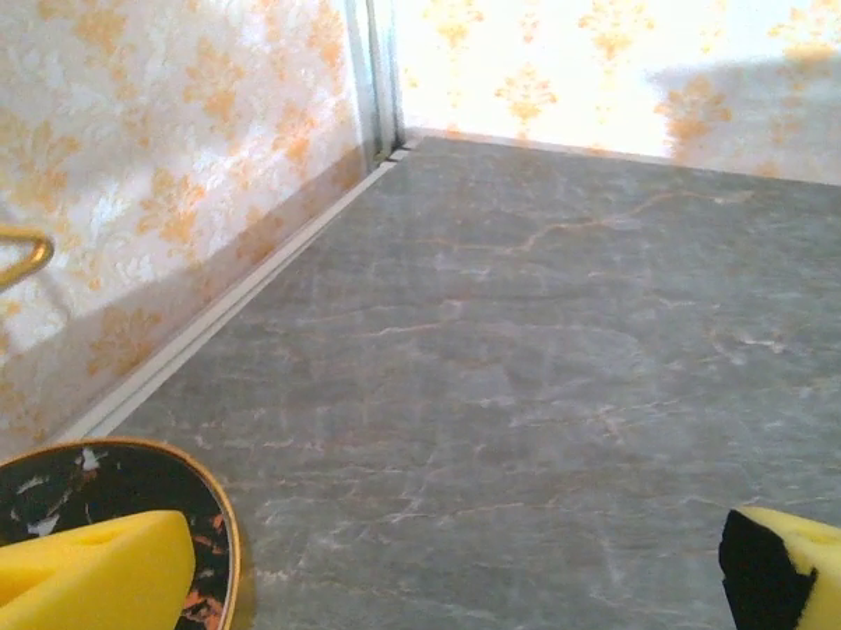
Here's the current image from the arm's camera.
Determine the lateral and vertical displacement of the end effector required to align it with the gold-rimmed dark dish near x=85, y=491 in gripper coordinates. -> Left: 14.3cm, then down: 7.6cm.
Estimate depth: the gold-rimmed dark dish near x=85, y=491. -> About 21.5cm.
